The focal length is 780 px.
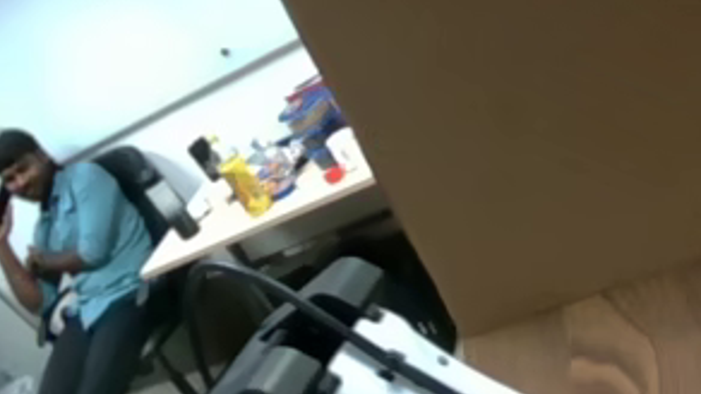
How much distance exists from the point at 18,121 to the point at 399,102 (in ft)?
7.206

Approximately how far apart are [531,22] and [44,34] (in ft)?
7.043

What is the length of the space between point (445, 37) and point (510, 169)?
18.3 cm

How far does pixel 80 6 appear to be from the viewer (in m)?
2.536

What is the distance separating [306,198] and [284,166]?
0.222 metres

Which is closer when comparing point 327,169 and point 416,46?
point 416,46

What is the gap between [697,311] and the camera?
873mm

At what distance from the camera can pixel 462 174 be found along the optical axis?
3.187ft

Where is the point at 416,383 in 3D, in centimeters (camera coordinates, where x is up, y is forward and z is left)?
(-7.5, 31.9, -2.7)

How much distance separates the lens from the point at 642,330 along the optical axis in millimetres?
895

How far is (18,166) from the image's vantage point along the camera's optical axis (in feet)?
8.498

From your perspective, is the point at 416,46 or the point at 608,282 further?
the point at 608,282

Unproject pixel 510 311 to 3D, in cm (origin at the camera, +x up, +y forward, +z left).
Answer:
(-15.3, 104.6, -21.5)

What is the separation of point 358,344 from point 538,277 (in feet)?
2.394

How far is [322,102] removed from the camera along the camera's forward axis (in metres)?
2.244

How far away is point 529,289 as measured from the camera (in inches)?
40.28

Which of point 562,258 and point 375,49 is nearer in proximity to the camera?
point 375,49

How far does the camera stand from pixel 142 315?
251.0 centimetres

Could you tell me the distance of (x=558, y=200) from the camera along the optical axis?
3.140 feet

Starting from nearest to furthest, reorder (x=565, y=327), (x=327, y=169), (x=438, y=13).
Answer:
(x=438, y=13)
(x=565, y=327)
(x=327, y=169)

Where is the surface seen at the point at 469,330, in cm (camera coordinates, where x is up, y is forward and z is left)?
(-18.2, 107.2, -16.4)

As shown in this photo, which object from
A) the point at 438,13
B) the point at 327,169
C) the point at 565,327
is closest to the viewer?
the point at 438,13

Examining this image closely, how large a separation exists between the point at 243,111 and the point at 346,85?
5.547 feet
